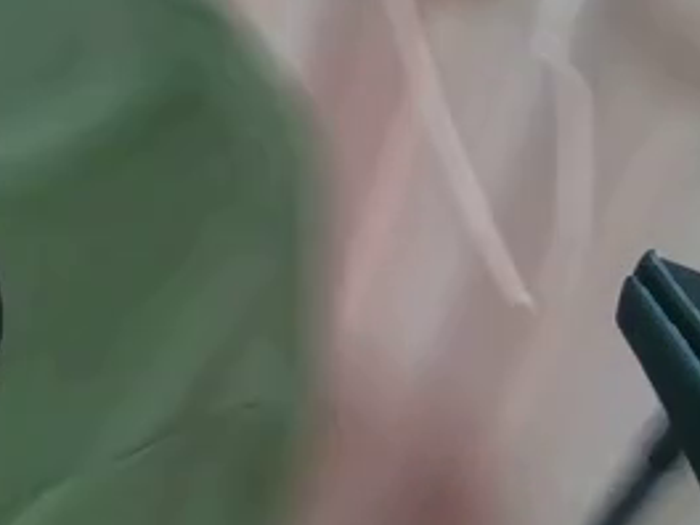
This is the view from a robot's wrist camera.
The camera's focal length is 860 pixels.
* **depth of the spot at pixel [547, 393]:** 812 mm.
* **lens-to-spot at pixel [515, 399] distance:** 827 mm.
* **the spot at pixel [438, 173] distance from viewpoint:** 728 mm.
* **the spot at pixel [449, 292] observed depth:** 788 mm.
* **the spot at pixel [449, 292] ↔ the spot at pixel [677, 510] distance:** 301 mm.
